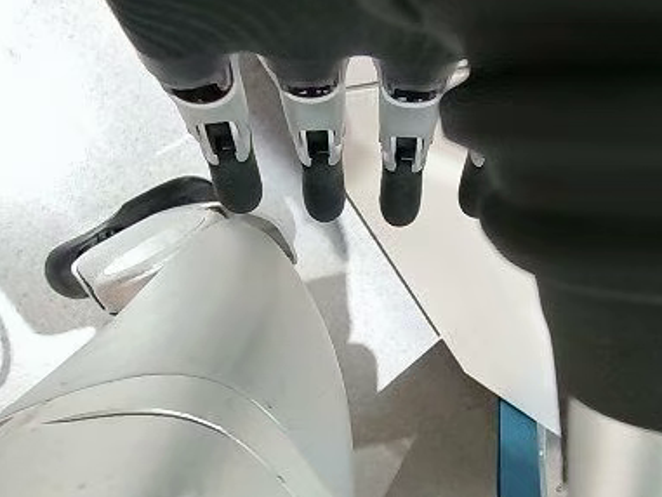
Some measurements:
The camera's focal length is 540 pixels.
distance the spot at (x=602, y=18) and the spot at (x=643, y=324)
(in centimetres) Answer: about 3.2 cm
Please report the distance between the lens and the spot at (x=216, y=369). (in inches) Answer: about 6.1 in
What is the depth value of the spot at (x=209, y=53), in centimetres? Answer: about 10.1 cm
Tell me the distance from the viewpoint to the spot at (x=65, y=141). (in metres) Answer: about 0.544 m
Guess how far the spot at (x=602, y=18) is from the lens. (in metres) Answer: about 0.049 m
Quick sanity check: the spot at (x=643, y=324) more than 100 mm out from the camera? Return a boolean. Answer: false
